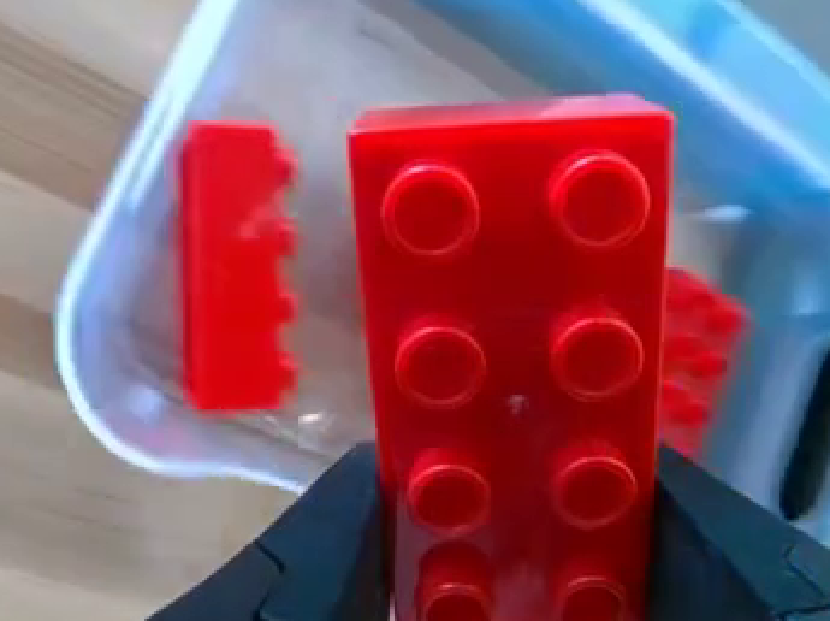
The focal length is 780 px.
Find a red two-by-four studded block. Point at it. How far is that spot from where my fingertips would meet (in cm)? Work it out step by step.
Where the fingertips would meet: pixel (504, 477), depth ≈ 10.9 cm
Red two-by-four studded block: pixel (513, 342), depth ≈ 7.8 cm
Forward = object depth − fingertip depth = 7.8 − 10.9 = -3.1 cm
Right of the fingertips ≈ -0.2 cm
Down from the fingertips ≈ -1.9 cm
Distance = √(forward² + right² + down²) = √((-3.1)² + (-0.2)² + (-1.9)²) = 3.6 cm
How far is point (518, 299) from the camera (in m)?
0.077
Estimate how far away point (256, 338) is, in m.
0.178
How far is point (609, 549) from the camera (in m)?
0.087
